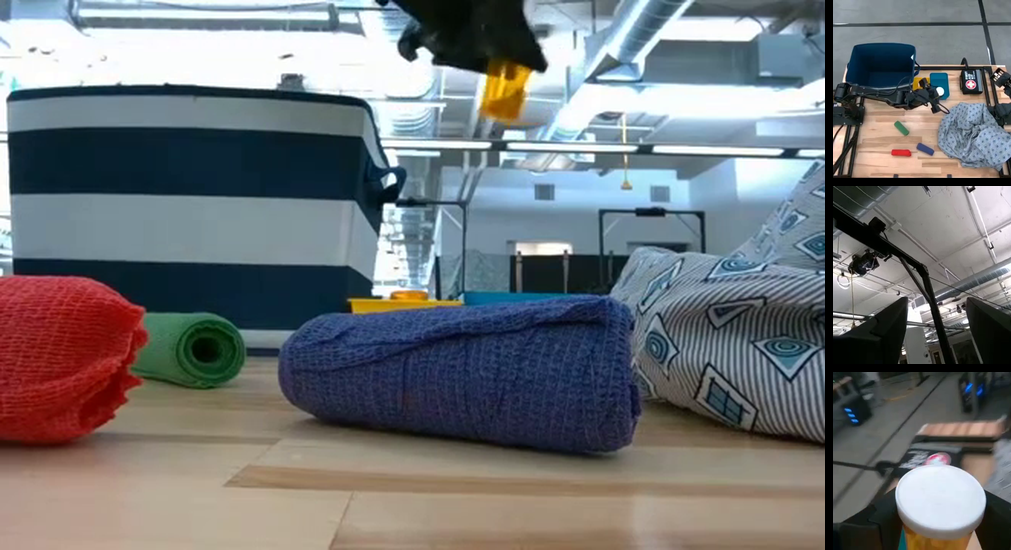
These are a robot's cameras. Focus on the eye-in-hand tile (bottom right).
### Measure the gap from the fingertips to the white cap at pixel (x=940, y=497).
3.2 cm

